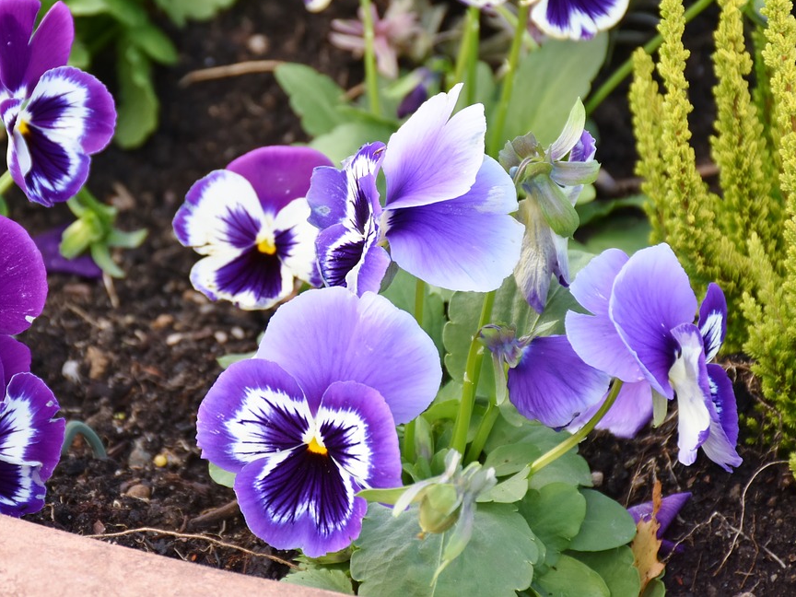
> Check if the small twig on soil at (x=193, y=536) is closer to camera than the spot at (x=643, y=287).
no
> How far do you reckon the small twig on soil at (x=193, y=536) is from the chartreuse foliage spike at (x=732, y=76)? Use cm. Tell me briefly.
I'd say 16.5 cm.
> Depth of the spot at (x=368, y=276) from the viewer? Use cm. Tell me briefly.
I'd say 34.1 cm.
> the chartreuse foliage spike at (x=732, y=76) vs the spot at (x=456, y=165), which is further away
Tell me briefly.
The chartreuse foliage spike at (x=732, y=76), I'd say.
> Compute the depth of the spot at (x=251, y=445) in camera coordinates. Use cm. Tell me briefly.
Roughly 35.5 cm.
